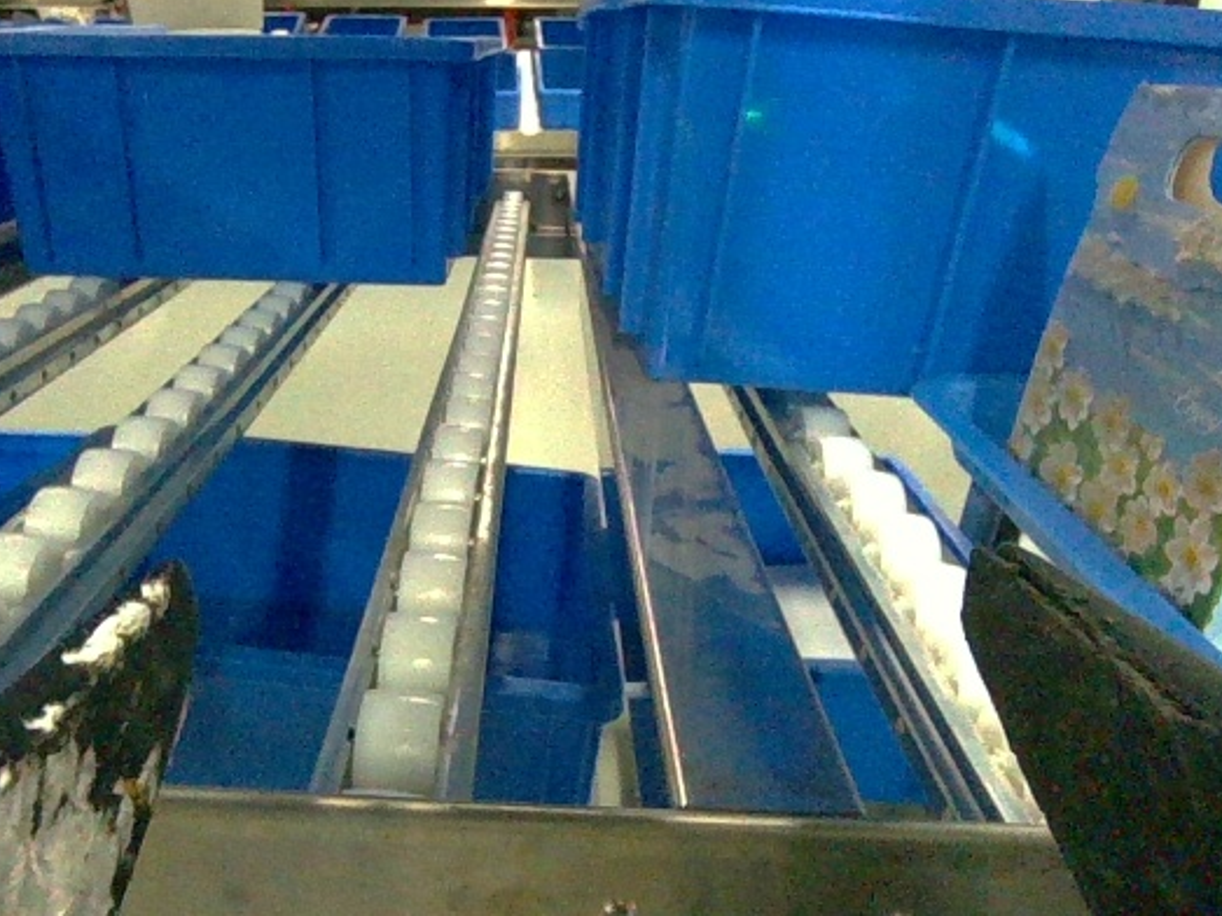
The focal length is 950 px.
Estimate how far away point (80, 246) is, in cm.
66.7
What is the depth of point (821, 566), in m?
0.373
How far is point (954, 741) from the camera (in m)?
0.254
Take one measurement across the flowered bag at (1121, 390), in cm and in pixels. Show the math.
Real size ≈ 14.8 cm
Edges: (1121, 115), (1121, 557)
Size in the image = 557 - 115 = 442 px
